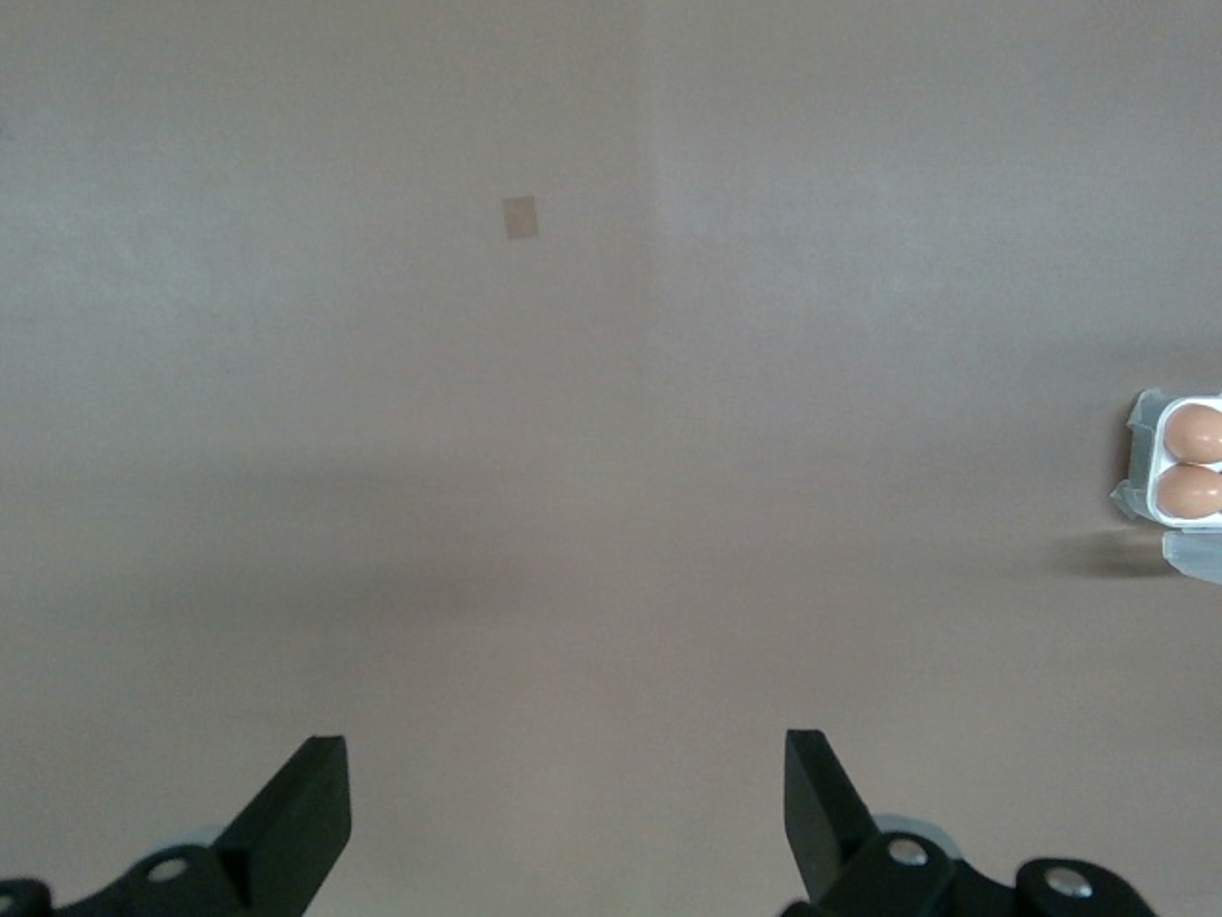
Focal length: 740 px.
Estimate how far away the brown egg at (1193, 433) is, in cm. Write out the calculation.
Physical size ≈ 4.2 cm
Endpoints: (1193, 404), (1193, 461)
Size in the image = 461 - 404 = 57 px
Distance from the camera = focal length × physical size / size in the image = 740 × 4.2 / 57 = 54.5 cm
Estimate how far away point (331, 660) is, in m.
0.600
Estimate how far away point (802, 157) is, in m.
0.541
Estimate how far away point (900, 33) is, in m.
0.528
